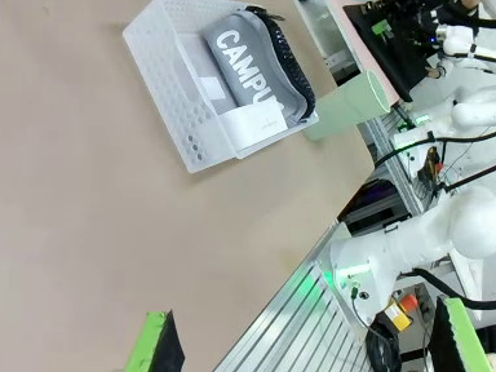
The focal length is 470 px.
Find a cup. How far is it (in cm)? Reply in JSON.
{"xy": [354, 102], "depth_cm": 80.1}
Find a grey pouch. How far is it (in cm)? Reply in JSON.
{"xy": [257, 62], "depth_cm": 69.8}
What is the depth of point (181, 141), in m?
0.533
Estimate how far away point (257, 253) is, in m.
0.597
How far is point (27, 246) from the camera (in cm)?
33.6
